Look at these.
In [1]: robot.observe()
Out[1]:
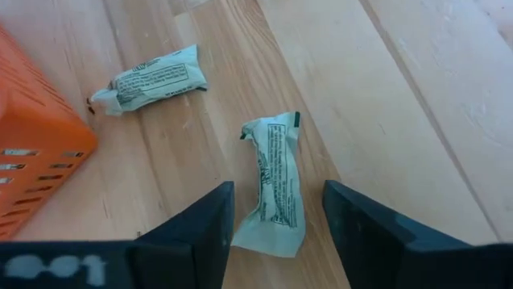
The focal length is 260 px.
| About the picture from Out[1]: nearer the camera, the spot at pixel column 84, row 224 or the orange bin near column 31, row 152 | orange bin near column 31, row 152 |
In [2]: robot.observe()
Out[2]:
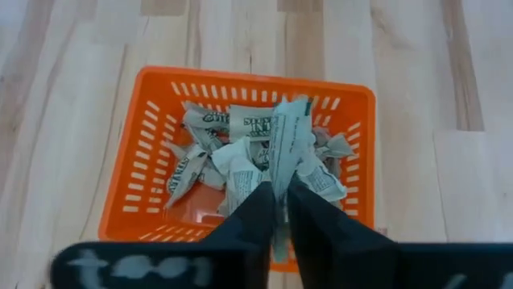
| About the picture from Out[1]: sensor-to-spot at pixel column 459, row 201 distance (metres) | 0.10 |
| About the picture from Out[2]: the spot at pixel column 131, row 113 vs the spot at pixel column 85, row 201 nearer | spot at pixel column 131, row 113 |
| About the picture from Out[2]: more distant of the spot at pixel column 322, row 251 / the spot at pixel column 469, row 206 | spot at pixel column 469, row 206 |
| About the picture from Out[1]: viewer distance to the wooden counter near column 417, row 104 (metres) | 0.11 |
